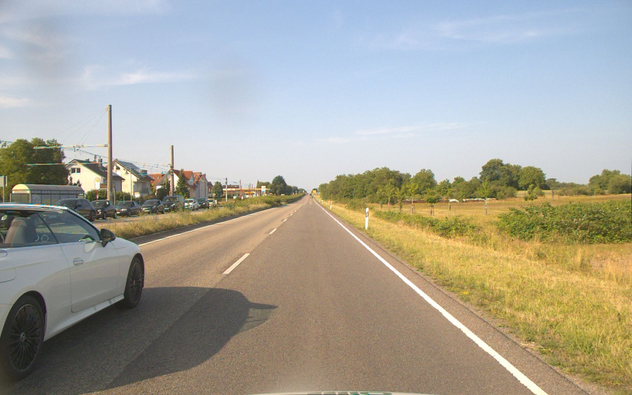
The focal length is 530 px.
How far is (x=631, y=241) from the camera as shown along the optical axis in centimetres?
2579

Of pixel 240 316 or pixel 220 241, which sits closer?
pixel 240 316

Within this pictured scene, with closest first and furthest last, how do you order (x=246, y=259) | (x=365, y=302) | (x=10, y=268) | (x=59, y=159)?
1. (x=10, y=268)
2. (x=365, y=302)
3. (x=246, y=259)
4. (x=59, y=159)

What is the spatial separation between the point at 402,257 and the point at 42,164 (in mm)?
61560

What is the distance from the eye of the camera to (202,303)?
8045 millimetres

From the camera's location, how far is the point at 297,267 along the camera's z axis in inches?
490

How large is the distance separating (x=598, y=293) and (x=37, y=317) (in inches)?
355

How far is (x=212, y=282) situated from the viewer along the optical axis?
999 cm

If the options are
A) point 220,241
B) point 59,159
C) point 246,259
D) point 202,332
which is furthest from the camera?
point 59,159

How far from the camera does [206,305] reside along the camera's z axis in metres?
7.83

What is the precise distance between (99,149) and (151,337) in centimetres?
5635

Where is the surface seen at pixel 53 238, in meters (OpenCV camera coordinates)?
(-2.69, 0.42, 5.33)

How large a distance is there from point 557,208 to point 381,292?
73.0ft

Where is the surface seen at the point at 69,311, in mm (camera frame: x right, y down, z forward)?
(-2475, 1103, 5232)

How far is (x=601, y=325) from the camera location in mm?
6844

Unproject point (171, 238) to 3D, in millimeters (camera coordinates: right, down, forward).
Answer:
(-5897, 1651, 20889)

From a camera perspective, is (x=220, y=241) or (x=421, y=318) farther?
(x=220, y=241)

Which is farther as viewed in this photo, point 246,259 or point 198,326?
point 246,259

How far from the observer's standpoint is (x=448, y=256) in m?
15.0

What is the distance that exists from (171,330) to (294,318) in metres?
1.64

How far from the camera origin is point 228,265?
41.3ft

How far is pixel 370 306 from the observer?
800 centimetres

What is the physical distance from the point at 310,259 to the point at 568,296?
694 centimetres
